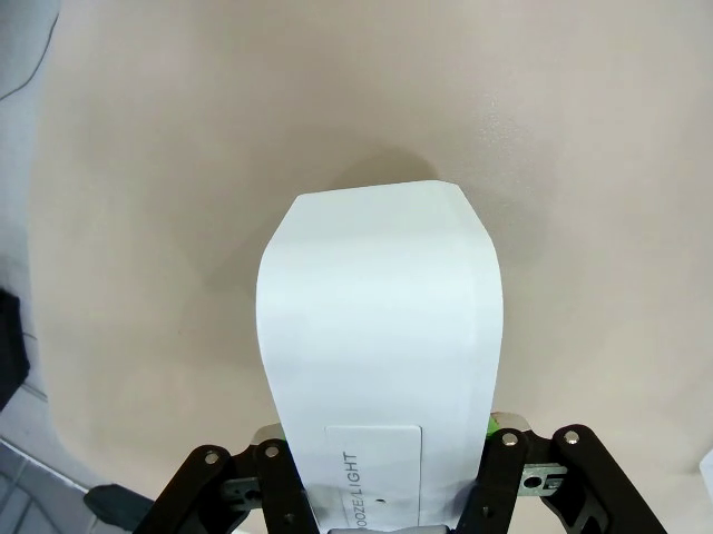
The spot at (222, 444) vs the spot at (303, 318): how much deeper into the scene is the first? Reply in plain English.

122 mm farther.

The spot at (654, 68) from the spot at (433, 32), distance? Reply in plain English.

It's about 84 mm.

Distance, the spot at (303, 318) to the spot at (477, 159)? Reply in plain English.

Estimated: 84 mm.

